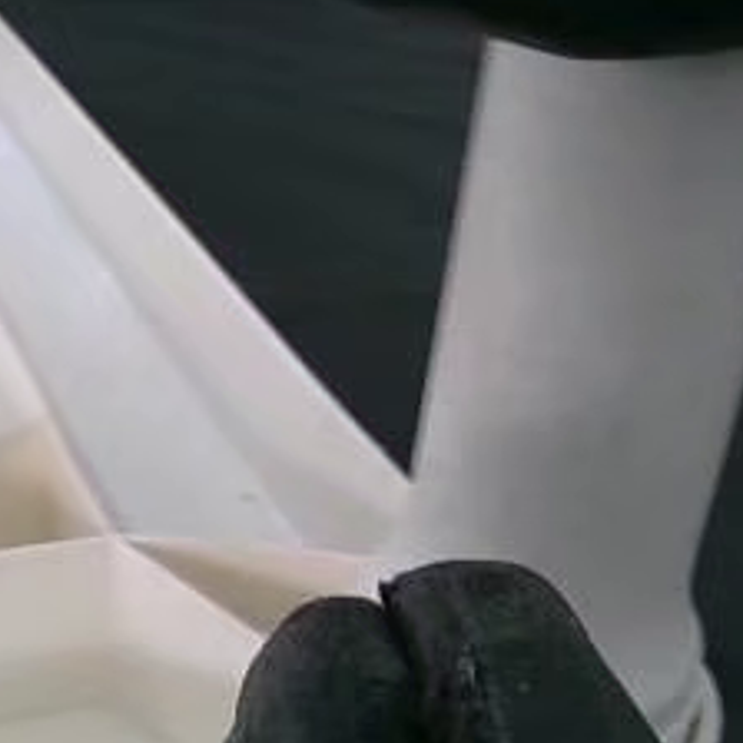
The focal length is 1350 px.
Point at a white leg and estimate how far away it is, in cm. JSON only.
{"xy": [628, 187], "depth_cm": 14.7}
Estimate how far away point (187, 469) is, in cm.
25.2
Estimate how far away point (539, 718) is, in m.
0.07
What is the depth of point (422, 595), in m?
0.09
